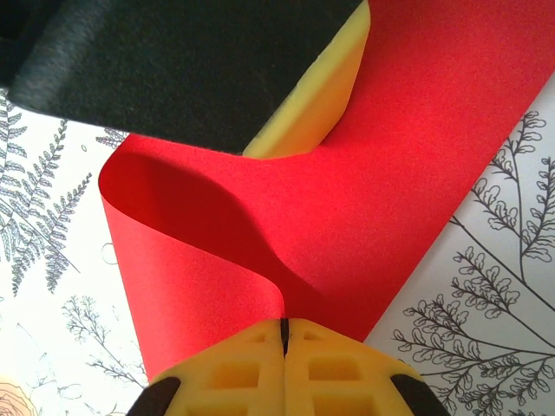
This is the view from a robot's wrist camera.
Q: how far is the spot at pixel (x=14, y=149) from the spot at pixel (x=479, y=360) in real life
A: It comes to 17.9 centimetres.
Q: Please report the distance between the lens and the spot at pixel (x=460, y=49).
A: 8.8 centimetres from the camera.
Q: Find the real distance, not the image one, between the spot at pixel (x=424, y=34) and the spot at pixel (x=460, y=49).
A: Close to 1.0 centimetres.
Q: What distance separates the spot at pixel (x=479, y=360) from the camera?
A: About 9.0 centimetres from the camera.
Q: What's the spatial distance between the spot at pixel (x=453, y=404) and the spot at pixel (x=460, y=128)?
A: ~7.5 centimetres
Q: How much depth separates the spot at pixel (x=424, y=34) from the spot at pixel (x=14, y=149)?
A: Close to 4.5 centimetres.
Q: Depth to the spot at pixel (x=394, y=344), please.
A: That's 9.6 centimetres.
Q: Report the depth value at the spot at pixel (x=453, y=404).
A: Around 9.2 centimetres.
